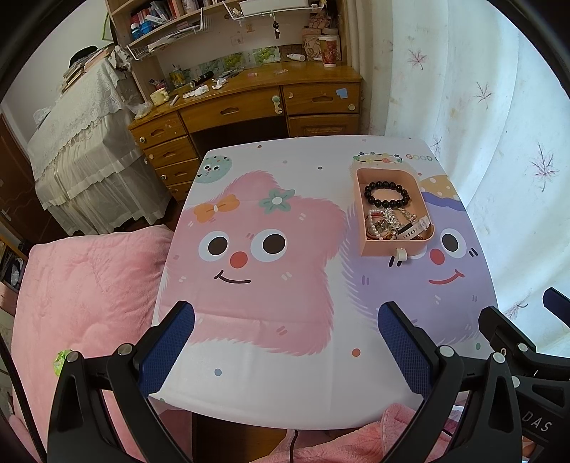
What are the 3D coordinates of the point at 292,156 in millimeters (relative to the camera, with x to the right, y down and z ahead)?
(23, -218, 529)

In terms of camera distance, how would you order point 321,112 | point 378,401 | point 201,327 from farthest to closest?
point 321,112, point 201,327, point 378,401

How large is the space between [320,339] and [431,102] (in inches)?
25.71

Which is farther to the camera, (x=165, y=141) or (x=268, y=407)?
(x=165, y=141)

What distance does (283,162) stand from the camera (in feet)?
1.709

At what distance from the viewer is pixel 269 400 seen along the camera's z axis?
0.858 ft

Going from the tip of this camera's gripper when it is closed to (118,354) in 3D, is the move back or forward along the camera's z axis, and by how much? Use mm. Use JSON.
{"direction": "back", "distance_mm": 73}

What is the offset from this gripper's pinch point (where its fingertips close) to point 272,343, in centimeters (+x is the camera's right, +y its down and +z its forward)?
(-1.7, 12.0, 17.9)

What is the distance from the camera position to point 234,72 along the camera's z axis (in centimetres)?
92.8

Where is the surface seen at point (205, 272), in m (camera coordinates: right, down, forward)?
(-0.146, 0.058, 0.392)

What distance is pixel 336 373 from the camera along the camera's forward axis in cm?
27.0

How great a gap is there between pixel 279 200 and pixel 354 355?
32.8cm

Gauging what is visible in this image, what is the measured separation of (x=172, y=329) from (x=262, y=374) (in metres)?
0.260

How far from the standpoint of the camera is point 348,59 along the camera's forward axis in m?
0.783

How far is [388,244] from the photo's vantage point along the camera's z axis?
32.1 centimetres

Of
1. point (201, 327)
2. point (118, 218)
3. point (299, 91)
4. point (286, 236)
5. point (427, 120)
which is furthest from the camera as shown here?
point (118, 218)

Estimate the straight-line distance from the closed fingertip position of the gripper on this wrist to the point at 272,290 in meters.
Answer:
0.229

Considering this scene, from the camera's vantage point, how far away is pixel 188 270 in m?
0.400

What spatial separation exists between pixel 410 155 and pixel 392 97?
0.627ft

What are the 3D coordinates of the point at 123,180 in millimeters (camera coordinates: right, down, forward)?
(-955, -369, 1014)

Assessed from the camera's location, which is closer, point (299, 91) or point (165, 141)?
point (299, 91)

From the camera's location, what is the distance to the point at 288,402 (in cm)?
25.7

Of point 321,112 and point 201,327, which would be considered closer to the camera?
point 201,327

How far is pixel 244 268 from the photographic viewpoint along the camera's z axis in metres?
0.384

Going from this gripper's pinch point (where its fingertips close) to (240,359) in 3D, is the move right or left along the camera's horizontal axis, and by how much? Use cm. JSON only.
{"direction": "left", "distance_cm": 6.6}

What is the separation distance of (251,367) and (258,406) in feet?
0.217

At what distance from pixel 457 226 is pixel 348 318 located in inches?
12.18
